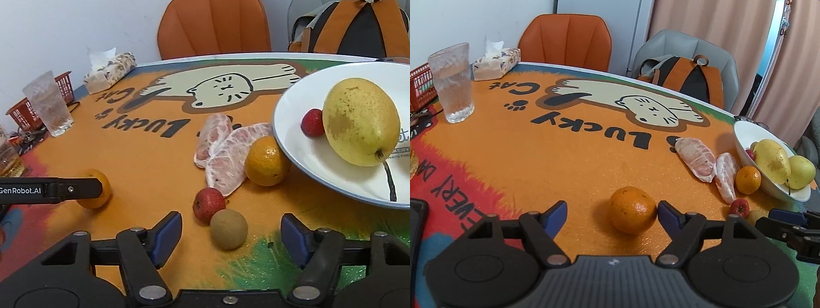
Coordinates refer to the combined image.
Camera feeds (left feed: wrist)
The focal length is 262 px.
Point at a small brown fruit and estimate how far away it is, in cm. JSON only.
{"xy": [229, 228], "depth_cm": 16.5}
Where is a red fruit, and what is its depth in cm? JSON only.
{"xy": [313, 122], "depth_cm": 21.9}
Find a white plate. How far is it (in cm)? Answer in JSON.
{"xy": [296, 143], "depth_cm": 20.5}
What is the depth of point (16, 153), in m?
0.387
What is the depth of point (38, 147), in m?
0.459
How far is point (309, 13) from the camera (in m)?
0.672
